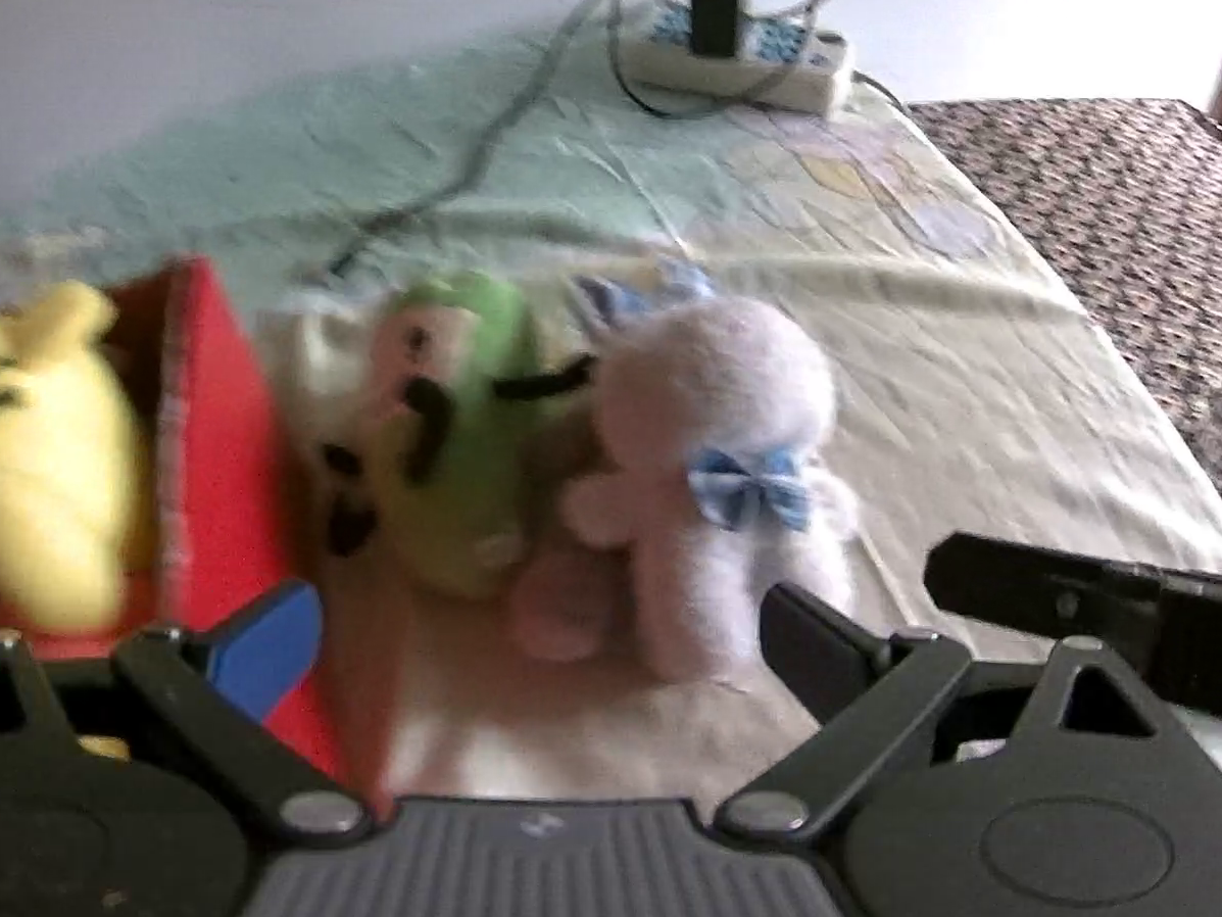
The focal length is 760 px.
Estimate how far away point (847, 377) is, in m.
0.343
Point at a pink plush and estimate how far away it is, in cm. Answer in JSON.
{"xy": [719, 383], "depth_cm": 21.2}
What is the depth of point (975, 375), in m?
0.338
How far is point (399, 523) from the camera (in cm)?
26.4
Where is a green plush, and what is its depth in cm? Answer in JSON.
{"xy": [458, 392], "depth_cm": 26.6}
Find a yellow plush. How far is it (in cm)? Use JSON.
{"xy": [33, 451], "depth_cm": 15.0}
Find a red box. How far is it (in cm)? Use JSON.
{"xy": [226, 475], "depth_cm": 21.5}
